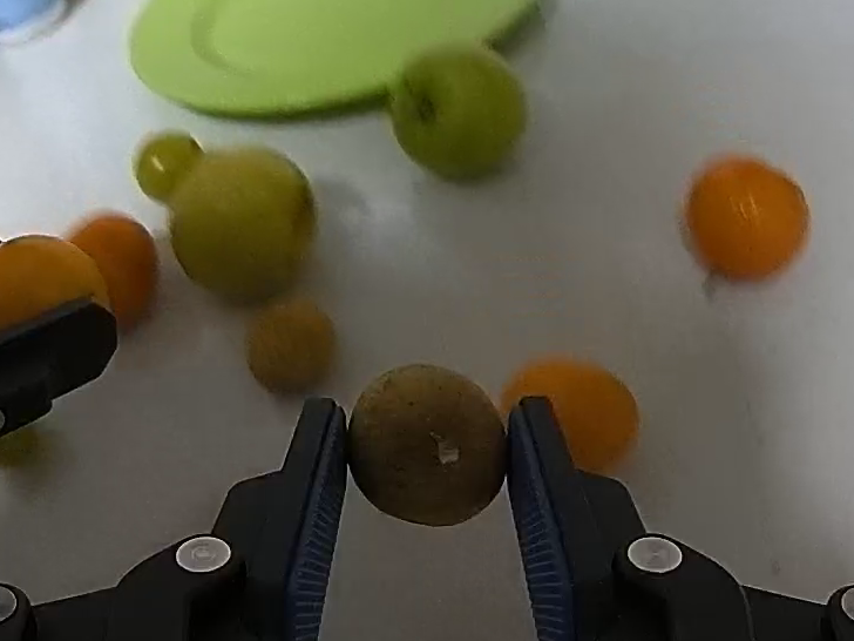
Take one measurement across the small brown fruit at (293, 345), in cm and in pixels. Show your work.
Real size ≈ 2.8 cm
Edge pixels: (247, 364), (335, 330)
Apparent size = √((335 − 247)² + (364 − 330)²) = 94 px
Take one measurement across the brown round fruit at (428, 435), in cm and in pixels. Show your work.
Real size ≈ 2.7 cm
Edge pixels: (420, 525), (435, 365)
Apparent size = √((435 − 420)² + (525 − 365)²) = 161 px
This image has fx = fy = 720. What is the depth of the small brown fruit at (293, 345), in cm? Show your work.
Depth = focal length × real size ÷ apparent size = 720 × 2.8 ÷ 94 = 21.4 cm
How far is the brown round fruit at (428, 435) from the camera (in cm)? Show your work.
Depth = focal length × real size ÷ apparent size = 720 × 2.7 ÷ 161 = 12.1 cm
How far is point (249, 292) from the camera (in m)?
0.227
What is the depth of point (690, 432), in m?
0.186
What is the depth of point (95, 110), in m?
0.344
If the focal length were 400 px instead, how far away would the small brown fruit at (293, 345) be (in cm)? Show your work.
Depth = focal length × real size ÷ apparent size = 400 × 2.8 ÷ 94 = 11.9 cm
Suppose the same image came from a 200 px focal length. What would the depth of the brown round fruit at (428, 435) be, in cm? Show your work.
Depth = focal length × real size ÷ apparent size = 200 × 2.7 ÷ 161 = 3.4 cm
